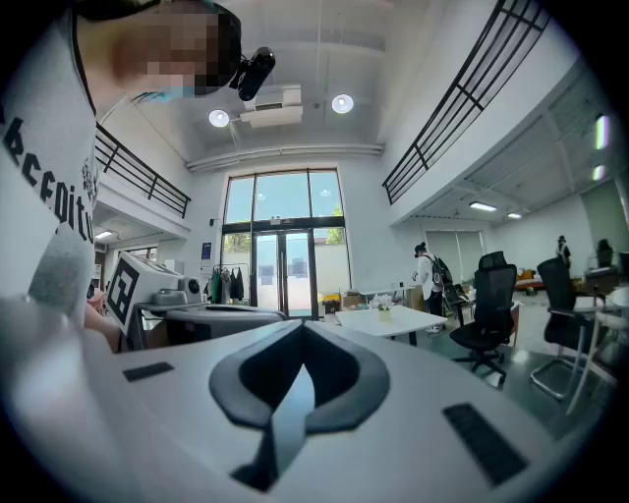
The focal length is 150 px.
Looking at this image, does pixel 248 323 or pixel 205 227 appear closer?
pixel 248 323

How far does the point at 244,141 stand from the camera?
382.0 centimetres

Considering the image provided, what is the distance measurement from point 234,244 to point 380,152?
5249mm

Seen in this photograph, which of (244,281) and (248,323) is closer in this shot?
(248,323)

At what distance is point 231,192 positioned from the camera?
4.26 metres

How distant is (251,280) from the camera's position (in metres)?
3.74

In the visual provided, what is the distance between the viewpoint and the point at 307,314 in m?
3.68

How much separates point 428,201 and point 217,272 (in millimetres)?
5108

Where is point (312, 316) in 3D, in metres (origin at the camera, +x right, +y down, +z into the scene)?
(0.136, 1.721, 3.649)

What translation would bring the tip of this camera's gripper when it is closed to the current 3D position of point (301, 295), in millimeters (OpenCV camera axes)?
(-139, 1115, 3669)

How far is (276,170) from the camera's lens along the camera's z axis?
14.161 ft

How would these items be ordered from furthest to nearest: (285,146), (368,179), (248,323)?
1. (368,179)
2. (285,146)
3. (248,323)

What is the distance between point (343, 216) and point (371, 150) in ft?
7.73

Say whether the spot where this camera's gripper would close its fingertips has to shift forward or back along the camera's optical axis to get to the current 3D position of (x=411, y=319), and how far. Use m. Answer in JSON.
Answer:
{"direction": "forward", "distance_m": 0.789}

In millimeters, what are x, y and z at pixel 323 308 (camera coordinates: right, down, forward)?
(419, 1438, 3486)

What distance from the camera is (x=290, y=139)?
3.82 metres

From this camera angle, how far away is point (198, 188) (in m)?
3.93

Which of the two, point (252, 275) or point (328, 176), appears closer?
point (252, 275)

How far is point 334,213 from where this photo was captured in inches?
162.63

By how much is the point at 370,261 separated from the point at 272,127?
4758mm

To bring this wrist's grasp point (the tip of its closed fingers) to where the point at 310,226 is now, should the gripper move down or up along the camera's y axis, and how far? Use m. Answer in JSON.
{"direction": "up", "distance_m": 0.721}

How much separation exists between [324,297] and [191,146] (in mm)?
5952

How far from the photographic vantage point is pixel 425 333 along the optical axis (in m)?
1.99

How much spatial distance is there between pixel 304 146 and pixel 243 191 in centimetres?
226.9

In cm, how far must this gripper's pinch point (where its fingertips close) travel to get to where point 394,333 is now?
93.3

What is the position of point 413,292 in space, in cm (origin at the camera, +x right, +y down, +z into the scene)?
(262.3, 102.7, 311.7)

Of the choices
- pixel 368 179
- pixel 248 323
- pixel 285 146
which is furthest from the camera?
pixel 368 179
